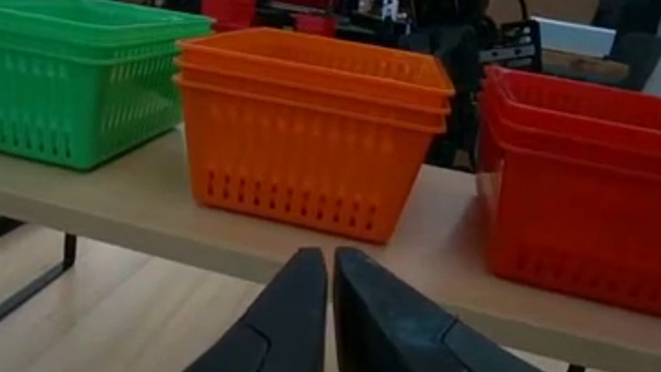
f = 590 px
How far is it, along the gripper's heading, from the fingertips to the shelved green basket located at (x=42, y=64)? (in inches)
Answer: 6.5 inches
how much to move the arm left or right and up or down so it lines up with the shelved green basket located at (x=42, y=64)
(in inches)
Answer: left 4.6 inches, then up 0.5 inches
